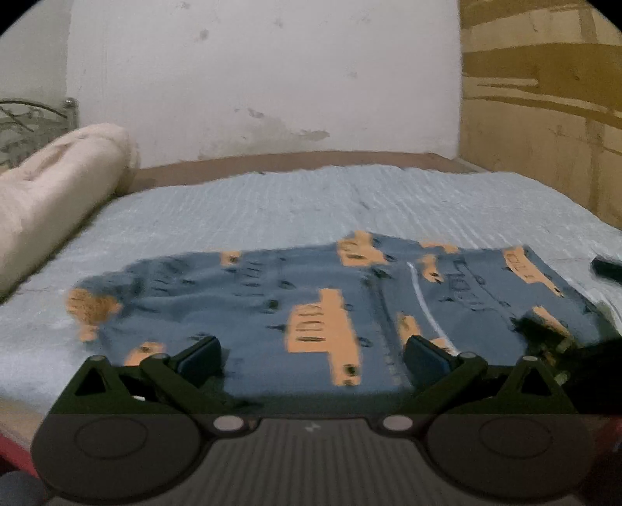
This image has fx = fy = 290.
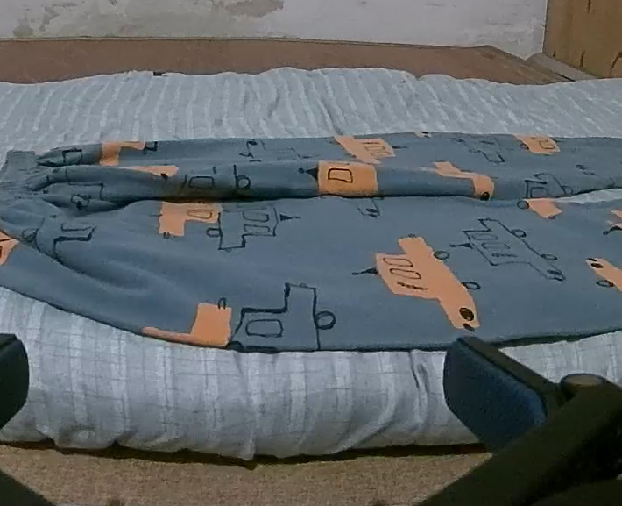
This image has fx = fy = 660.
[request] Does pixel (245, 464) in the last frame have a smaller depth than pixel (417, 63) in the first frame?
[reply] yes
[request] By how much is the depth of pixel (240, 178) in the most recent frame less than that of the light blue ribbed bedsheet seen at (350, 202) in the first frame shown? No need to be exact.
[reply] 8 centimeters
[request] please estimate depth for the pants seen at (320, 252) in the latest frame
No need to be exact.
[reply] 32 centimeters
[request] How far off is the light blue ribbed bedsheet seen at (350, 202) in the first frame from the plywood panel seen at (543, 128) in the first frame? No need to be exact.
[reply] 87 centimeters
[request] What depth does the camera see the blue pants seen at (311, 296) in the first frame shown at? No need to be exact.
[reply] 24 centimeters
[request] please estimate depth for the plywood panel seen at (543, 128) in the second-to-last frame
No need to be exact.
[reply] 69 centimeters
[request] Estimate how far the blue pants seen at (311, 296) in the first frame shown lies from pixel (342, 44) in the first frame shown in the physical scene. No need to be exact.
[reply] 149 centimeters
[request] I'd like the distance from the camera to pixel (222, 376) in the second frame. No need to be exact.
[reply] 23 centimeters
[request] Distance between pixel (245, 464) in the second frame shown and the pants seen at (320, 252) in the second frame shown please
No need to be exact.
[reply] 11 centimeters
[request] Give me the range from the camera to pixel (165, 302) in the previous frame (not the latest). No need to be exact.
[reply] 20 centimeters
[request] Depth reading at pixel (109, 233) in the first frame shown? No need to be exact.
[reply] 41 centimeters
